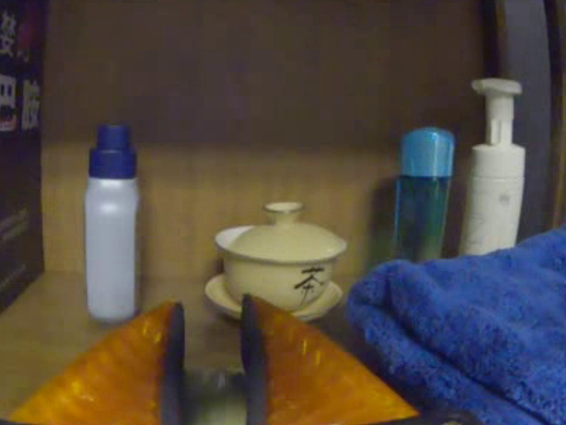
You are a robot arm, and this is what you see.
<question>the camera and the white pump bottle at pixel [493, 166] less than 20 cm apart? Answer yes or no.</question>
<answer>no</answer>
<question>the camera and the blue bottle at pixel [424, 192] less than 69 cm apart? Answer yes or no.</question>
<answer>yes</answer>
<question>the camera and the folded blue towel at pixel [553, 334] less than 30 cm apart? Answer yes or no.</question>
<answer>yes</answer>
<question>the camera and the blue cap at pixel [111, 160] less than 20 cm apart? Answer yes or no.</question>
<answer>no</answer>
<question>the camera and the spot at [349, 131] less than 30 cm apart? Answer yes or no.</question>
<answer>no</answer>
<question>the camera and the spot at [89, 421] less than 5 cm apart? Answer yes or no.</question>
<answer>no</answer>
